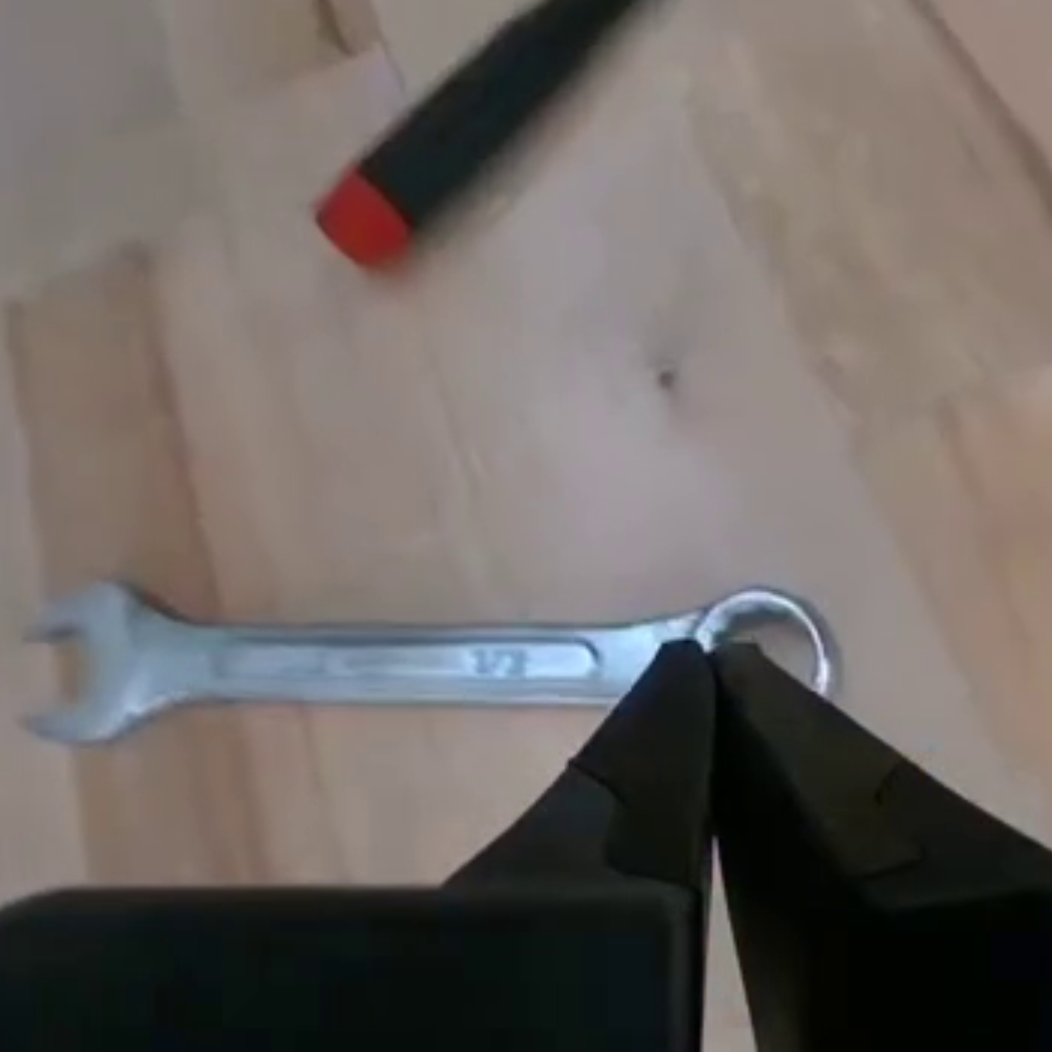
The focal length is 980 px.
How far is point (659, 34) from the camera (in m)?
0.177
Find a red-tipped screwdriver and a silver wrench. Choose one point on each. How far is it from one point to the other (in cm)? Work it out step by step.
Red-tipped screwdriver: at (443, 145), depth ≈ 16.4 cm
Silver wrench: at (169, 662), depth ≈ 15.4 cm
Offset in the image plane ≈ 9.5 cm
Depth offset = 16.4 − 15.4 = 1.0 cm
Total distance = √(offset in the image plane² + depth offset²) = √(9.5² + 1.0²) = 9.6 cm
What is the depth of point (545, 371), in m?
0.160
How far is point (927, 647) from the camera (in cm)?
13.6
